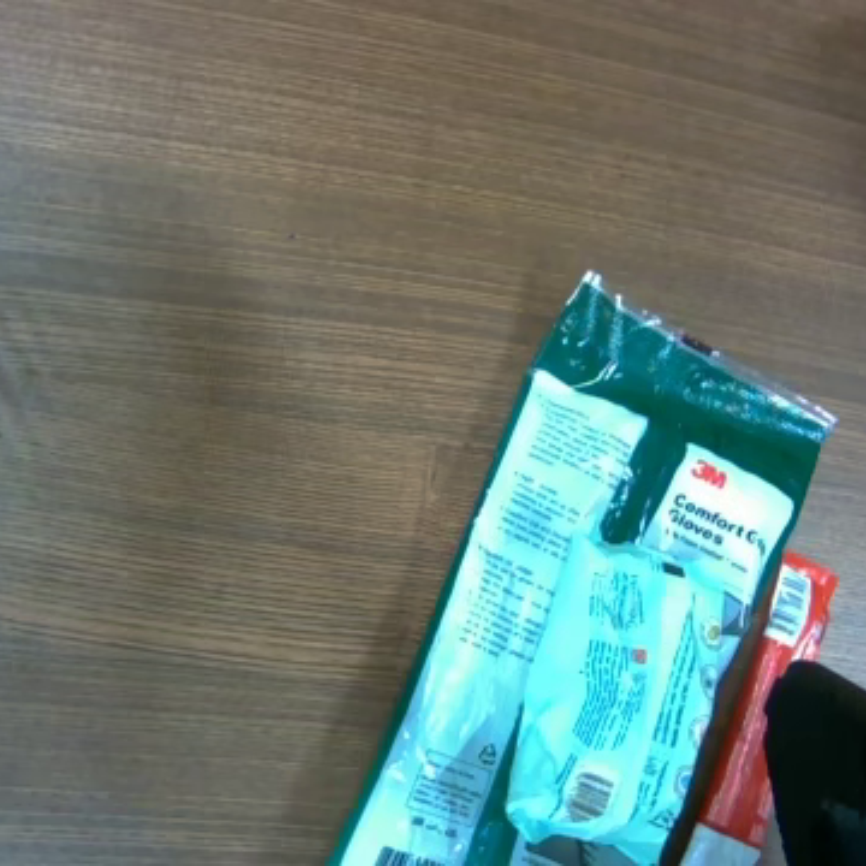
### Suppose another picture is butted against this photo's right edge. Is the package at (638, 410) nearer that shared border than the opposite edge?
yes

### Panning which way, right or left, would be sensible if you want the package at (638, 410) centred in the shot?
right

